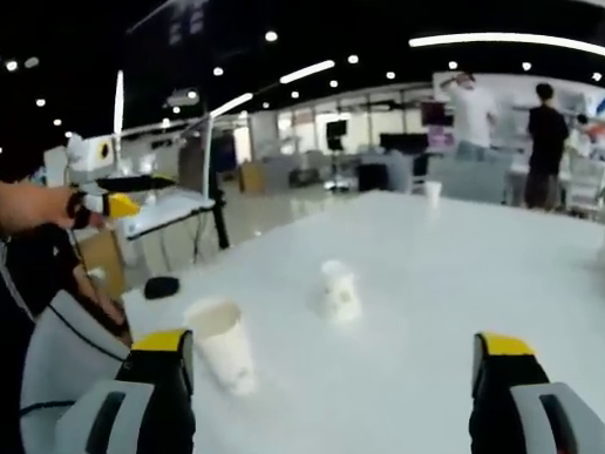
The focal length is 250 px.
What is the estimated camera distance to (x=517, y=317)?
0.897 ft

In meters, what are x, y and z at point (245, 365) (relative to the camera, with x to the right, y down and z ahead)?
(-0.066, 0.152, 0.239)

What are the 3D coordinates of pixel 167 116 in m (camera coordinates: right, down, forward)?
(-3.334, -2.605, 4.926)

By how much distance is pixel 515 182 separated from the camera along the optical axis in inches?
72.41

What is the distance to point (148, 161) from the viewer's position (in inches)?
184.38

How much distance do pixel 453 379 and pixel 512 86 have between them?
5.18 m

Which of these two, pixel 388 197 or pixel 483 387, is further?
pixel 388 197

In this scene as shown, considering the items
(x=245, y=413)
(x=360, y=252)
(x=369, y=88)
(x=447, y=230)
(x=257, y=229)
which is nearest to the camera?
(x=245, y=413)

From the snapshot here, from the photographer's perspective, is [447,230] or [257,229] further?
[257,229]

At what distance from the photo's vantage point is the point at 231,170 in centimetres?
554.5

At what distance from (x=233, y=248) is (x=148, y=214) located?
0.30m

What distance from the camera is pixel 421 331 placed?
318 millimetres

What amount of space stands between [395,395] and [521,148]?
4.97 meters

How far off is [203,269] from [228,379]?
420 millimetres

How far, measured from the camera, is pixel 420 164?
3.72m

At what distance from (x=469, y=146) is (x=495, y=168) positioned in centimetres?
113.0

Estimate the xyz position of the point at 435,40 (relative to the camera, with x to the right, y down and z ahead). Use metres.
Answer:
(1.776, -2.649, 2.375)

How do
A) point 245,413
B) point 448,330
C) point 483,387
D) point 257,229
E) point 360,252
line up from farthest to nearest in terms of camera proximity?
point 257,229 > point 360,252 > point 448,330 > point 245,413 > point 483,387

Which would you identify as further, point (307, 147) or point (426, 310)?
point (307, 147)

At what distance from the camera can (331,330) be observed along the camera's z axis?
1.178 feet

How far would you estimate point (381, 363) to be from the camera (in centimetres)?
27.9

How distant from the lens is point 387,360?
28.0cm

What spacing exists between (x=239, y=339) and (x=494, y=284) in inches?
18.21
